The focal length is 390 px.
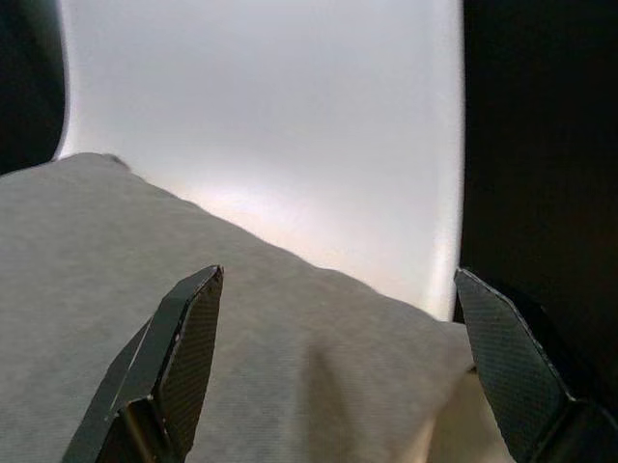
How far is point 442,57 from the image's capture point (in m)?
0.254

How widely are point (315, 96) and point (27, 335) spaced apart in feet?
0.778

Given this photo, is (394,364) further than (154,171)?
No

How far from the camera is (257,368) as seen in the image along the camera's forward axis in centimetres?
16.4

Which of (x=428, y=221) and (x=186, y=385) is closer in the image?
(x=186, y=385)

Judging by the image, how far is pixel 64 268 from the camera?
0.673 ft

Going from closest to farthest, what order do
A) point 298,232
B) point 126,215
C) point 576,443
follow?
point 576,443 → point 126,215 → point 298,232

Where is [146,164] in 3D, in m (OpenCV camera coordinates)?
(-0.161, -0.062, 0.385)

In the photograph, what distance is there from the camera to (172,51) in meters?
0.337

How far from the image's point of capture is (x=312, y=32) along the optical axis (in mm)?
287

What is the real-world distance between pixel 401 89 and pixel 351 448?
0.225 metres

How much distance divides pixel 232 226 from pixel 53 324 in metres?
0.115

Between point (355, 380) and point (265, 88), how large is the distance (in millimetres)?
240

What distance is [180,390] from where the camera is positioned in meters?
0.077

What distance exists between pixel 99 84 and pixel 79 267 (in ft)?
0.798

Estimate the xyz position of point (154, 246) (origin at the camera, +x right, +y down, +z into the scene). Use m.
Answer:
(-0.090, 0.011, 0.228)

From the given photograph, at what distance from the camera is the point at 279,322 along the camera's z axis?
0.611 feet

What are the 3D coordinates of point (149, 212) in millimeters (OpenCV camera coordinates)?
(-107, -10, 261)

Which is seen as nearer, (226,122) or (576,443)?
(576,443)

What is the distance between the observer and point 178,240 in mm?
235

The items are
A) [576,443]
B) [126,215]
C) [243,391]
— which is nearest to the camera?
[576,443]

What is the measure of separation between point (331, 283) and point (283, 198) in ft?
0.439

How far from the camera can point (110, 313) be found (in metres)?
0.184
